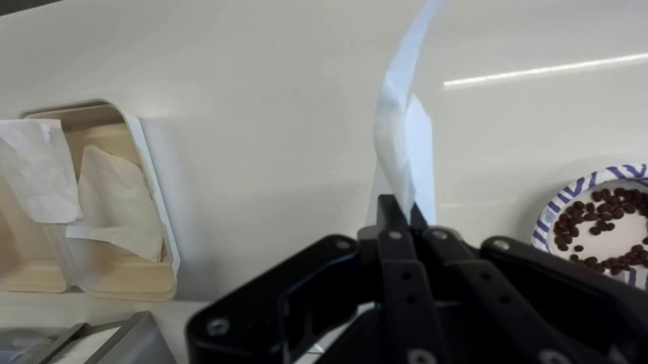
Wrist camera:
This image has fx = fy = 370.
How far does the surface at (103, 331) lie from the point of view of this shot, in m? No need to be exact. 0.52 m
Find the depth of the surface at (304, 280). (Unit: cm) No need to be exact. 10 cm
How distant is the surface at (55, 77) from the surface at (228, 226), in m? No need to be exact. 0.27 m
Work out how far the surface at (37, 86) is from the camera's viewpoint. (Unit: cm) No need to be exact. 44 cm
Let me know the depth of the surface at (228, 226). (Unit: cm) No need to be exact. 46 cm
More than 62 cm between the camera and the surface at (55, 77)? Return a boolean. false
